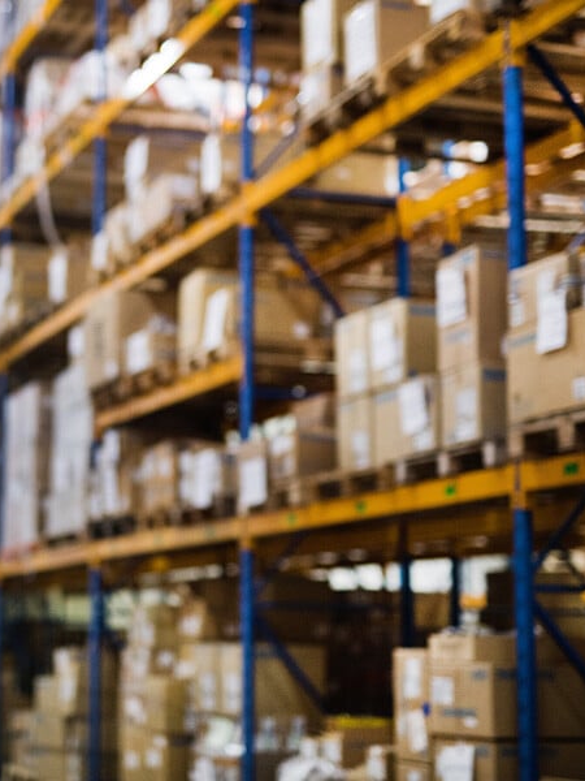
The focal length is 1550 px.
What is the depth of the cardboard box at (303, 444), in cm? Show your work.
Edge pixels: (266, 447), (335, 447)
Actual size ≈ 30.8 cm
Size in pixels = 335 - 266 = 69 px
Depth = focal length · actual size / size in pixels = 1550 · 30.8 / 69 = 691.9 cm
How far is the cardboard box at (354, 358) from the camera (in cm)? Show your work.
Edge pixels: (350, 313), (352, 395)
Actual size ≈ 34.8 cm
Size in pixels = √((352 - 350)² + (395 - 313)²) = 82 px
Depth = focal length · actual size / size in pixels = 1550 · 34.8 / 82 = 657.8 cm
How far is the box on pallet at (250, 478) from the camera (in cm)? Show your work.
Edge pixels: (254, 433), (257, 508)
Actual size ≈ 35.4 cm
Size in pixels = √((257 - 254)² + (508 - 433)²) = 75 px
Depth = focal length · actual size / size in pixels = 1550 · 35.4 / 75 = 731.6 cm
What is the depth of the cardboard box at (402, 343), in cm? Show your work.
Edge pixels: (398, 297), (398, 383)
Actual size ≈ 34.5 cm
Size in pixels = 383 - 297 = 86 px
Depth = focal length · actual size / size in pixels = 1550 · 34.5 / 86 = 621.8 cm
